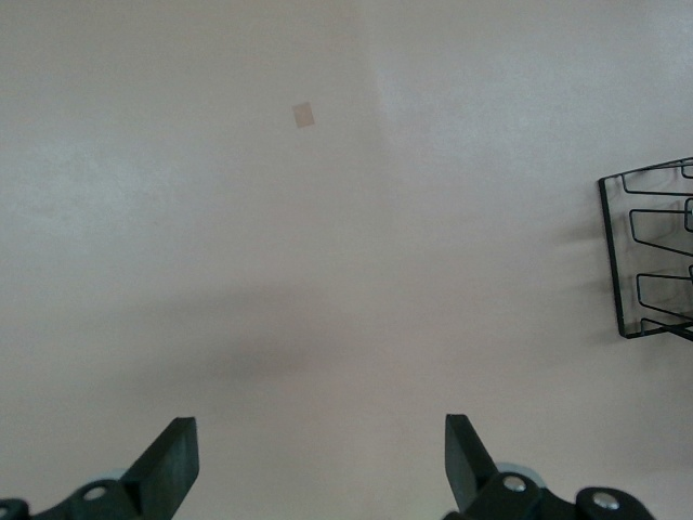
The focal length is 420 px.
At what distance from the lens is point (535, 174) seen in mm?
557

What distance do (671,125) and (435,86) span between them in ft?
1.02

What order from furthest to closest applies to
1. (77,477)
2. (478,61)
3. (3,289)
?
(77,477)
(3,289)
(478,61)

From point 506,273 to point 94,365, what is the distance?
0.61m

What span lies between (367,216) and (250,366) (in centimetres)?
27.6

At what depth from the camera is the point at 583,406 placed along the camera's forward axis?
606 millimetres

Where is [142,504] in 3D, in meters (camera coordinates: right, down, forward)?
(-0.056, 0.065, 0.113)

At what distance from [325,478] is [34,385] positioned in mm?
461

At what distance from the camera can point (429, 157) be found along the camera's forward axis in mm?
557

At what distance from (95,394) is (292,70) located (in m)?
0.55

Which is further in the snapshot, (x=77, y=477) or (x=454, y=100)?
(x=77, y=477)

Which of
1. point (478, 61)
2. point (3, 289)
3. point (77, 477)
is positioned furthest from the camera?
point (77, 477)

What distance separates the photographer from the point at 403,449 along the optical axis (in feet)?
2.05

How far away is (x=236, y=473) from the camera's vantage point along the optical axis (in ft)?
2.10

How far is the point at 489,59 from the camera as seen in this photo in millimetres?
535

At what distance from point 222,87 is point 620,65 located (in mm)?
515

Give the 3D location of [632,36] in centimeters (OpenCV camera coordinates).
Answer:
(35.8, -28.9, 52.6)

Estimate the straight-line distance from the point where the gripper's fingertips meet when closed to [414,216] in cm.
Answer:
43.7

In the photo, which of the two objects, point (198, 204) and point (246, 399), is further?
point (246, 399)

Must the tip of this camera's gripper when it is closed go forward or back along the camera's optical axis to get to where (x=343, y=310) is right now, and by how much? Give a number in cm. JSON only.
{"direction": "forward", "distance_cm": 43.0}

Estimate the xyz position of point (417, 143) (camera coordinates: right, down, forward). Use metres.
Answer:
(0.089, -0.160, 0.555)

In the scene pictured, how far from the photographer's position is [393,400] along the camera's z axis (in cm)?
61.3

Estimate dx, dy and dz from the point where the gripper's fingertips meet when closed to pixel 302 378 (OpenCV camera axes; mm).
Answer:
(-59, 104, 448)

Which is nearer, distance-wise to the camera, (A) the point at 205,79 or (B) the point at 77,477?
(A) the point at 205,79

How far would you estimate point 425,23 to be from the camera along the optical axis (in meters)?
0.53

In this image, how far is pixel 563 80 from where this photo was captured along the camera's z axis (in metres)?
0.54

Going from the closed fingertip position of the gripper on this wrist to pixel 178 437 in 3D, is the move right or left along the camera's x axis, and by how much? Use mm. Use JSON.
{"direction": "left", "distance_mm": 45}
